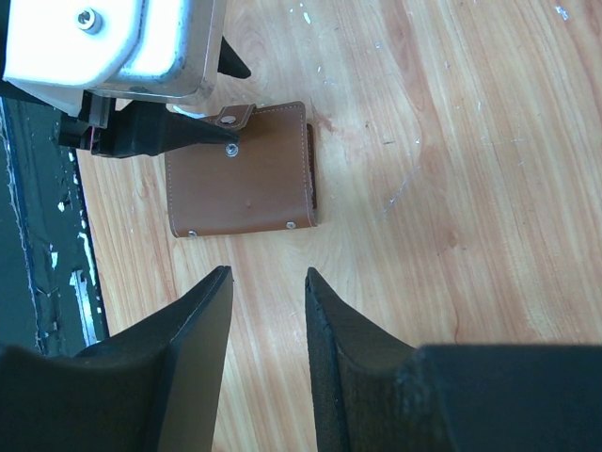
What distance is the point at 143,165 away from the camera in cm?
30.7

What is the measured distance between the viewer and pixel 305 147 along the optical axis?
0.257 m

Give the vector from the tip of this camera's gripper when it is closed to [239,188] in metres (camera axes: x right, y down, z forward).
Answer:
(-0.028, -0.043, 0.119)

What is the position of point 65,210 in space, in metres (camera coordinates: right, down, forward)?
(-0.196, -0.013, 0.326)

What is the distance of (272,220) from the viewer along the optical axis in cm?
26.2

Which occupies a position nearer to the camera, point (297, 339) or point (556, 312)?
point (556, 312)

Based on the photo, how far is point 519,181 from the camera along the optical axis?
0.786ft

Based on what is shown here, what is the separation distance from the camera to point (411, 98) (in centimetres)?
25.7

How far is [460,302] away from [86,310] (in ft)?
0.913

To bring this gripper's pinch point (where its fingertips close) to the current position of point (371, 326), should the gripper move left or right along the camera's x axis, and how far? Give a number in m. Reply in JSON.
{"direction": "right", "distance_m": 0.029}

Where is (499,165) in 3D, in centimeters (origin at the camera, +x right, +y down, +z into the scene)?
(11.7, -3.6, 24.3)

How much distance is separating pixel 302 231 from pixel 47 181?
0.750 ft

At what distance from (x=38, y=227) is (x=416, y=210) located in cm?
30.6

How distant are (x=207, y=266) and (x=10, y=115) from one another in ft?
0.773

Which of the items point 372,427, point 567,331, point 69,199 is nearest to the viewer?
point 372,427

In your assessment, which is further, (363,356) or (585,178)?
(585,178)

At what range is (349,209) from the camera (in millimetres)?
265

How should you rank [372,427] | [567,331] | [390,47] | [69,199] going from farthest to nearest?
[69,199] > [390,47] > [567,331] > [372,427]

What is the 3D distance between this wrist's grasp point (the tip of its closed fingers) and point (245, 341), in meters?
0.148

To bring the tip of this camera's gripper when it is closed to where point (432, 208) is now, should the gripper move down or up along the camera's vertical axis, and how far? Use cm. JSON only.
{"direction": "up", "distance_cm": 2.9}

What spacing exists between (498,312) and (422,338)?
0.046m

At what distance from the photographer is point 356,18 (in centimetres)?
26.8

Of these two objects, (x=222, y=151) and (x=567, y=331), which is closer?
(x=567, y=331)

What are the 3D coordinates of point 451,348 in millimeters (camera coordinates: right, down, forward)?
(13, 10, 35)

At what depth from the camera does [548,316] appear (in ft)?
0.766

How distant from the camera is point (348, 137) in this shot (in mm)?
267
